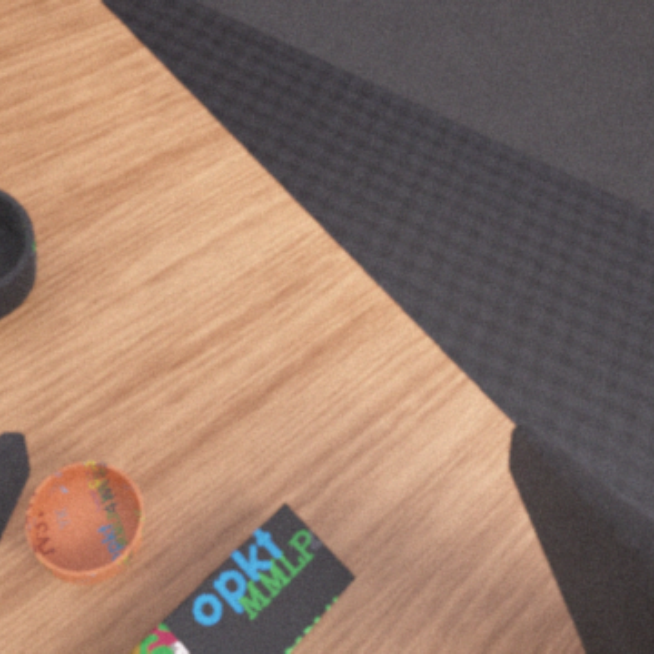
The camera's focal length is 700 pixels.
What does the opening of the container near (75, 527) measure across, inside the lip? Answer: 3 centimetres.
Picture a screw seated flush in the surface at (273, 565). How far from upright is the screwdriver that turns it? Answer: 0 degrees.
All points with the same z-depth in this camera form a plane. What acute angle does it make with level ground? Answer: 32 degrees.
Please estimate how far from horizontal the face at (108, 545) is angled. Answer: 0 degrees.
